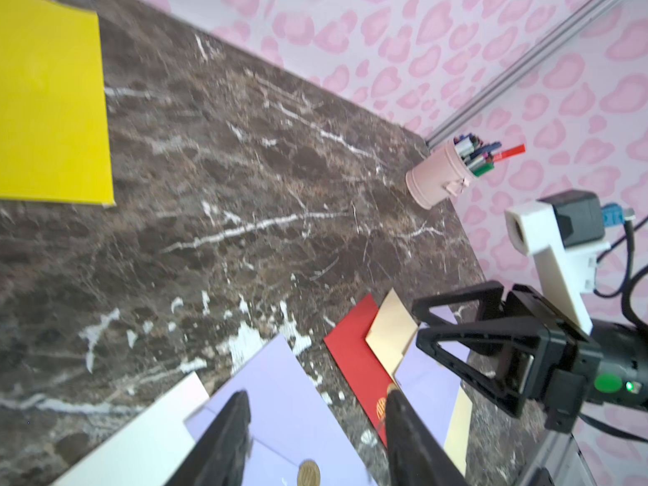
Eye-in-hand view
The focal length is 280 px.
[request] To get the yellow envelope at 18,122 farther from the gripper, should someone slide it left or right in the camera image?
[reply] left
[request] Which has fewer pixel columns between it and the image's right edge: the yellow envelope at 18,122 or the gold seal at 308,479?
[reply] the gold seal
